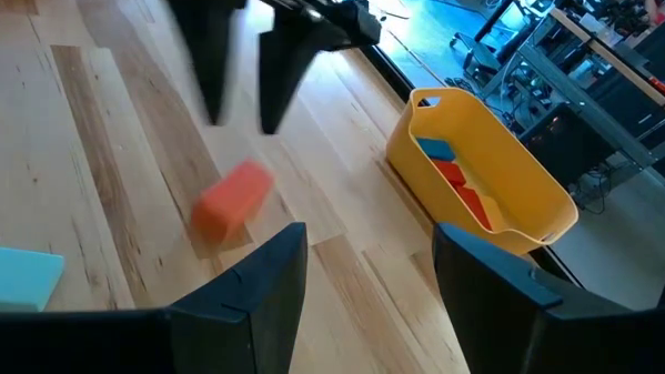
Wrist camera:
Input: How far in the gripper's pointing direction does the blue block @ (18, 273) lie beyond the fingertips in mm?
Output: Approx. 58 millimetres
Input: If the end effector should aim straight at the blue block @ (18, 273), what in-plane move is needed in mm?
Output: Left: 176 millimetres, down: 56 millimetres
